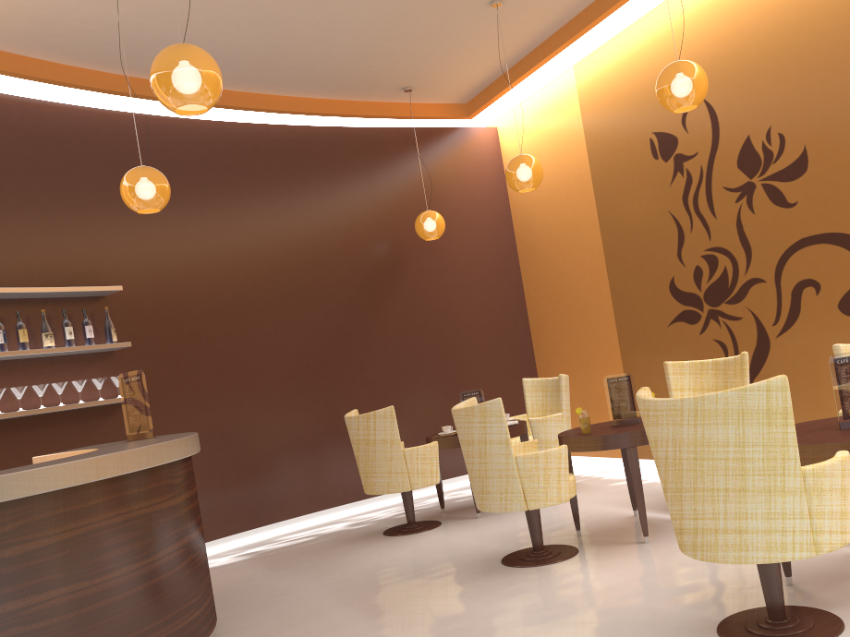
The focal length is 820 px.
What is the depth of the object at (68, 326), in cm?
616.1
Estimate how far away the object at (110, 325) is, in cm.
642.9
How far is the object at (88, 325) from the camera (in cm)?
628.9
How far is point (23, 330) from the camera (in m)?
5.838
